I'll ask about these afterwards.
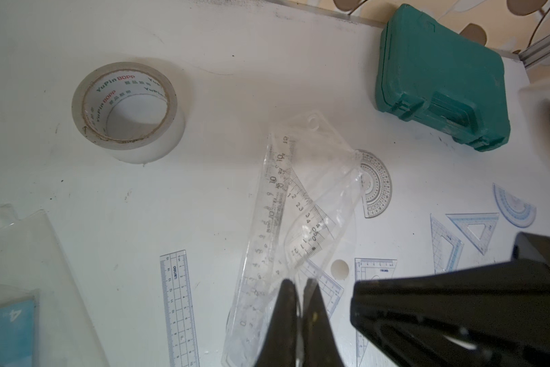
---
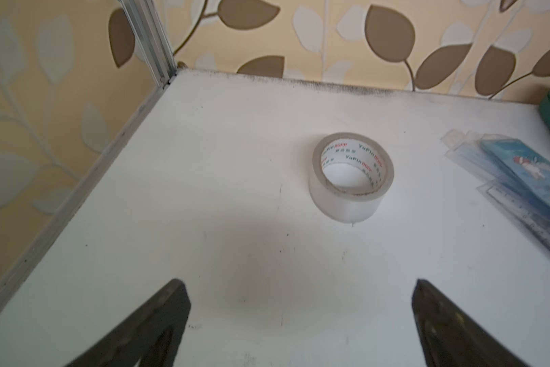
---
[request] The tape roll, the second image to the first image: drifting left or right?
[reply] left
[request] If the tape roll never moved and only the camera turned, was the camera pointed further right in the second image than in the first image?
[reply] no
